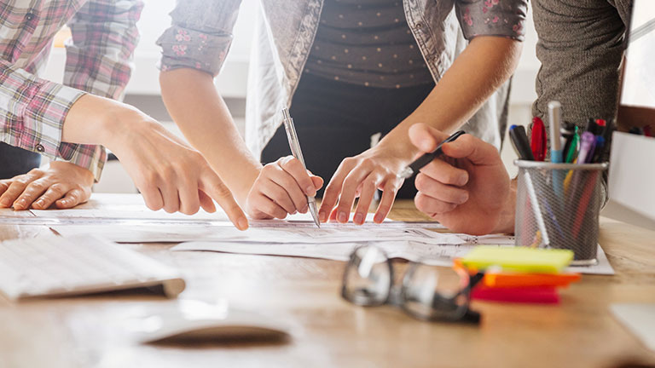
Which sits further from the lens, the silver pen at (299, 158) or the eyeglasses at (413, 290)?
silver pen

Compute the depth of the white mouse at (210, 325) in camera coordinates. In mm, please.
656

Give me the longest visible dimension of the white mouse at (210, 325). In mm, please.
109

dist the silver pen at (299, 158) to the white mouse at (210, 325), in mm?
502

